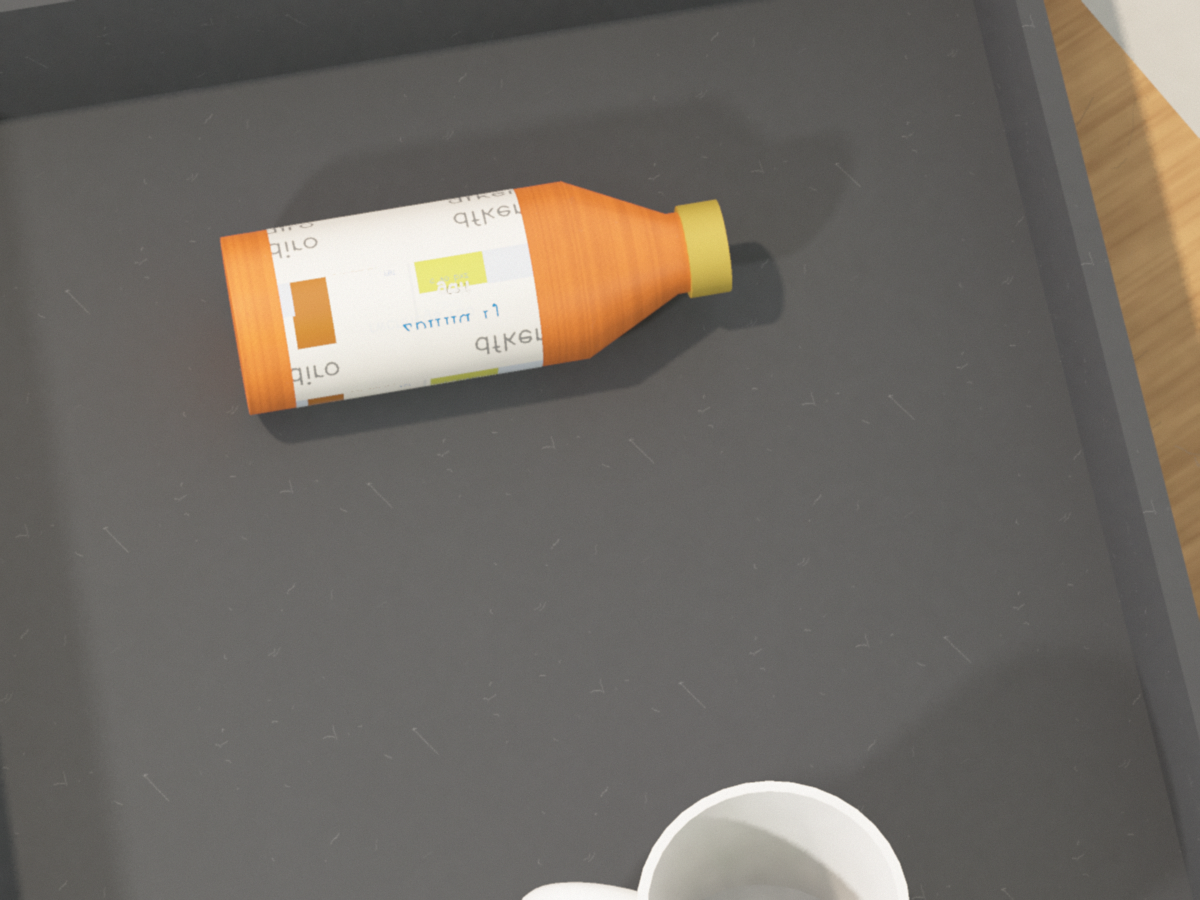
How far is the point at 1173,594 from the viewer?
1565mm

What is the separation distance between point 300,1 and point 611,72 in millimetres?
112

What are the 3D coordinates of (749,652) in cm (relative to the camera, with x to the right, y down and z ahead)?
(4.7, 6.4, 163.4)

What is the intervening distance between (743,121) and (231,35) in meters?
0.172

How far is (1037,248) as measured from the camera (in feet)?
5.527

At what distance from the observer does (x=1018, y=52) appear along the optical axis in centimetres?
165.8

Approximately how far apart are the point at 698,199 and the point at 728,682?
171mm

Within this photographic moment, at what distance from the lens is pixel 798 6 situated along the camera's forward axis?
68.04 inches

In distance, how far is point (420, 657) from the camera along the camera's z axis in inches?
64.29

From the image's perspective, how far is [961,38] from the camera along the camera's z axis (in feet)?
5.655

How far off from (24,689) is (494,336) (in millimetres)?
186

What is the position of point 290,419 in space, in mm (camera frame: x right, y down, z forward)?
(-100, -10, 1666)

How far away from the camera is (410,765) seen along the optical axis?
161.8 centimetres

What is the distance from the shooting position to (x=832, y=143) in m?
1.707
